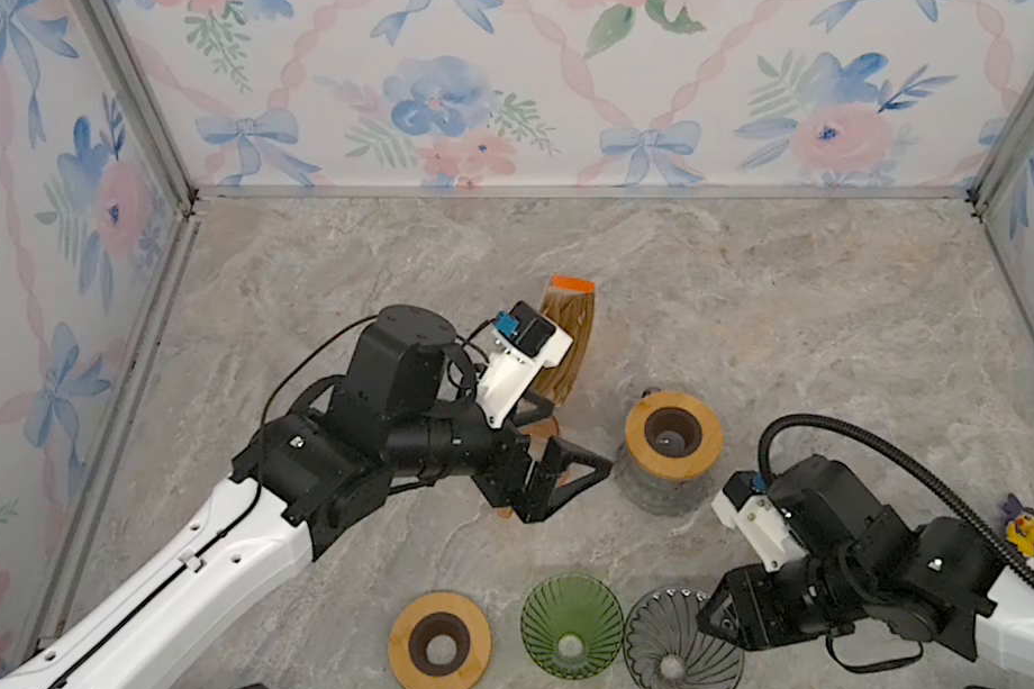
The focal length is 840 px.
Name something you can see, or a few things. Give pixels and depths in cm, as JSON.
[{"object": "grey glass carafe", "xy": [656, 493], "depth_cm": 89.7}, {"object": "orange coffee filter pack", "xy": [569, 304], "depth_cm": 101.0}, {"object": "wooden ring dripper holder", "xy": [694, 463], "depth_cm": 85.2}, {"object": "orange glass carafe", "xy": [541, 437], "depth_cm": 63.9}, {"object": "green glass dripper", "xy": [572, 627], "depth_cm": 83.2}]
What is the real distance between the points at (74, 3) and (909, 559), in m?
1.049
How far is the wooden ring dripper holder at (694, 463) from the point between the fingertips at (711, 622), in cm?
14.9
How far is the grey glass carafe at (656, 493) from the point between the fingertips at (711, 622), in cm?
14.8
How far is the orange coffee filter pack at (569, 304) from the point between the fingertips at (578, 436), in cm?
30.8
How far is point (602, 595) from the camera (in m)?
0.800
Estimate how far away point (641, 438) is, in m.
0.868
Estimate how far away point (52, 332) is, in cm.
95.2
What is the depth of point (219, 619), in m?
0.483
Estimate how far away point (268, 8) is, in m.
1.051
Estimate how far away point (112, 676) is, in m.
0.434
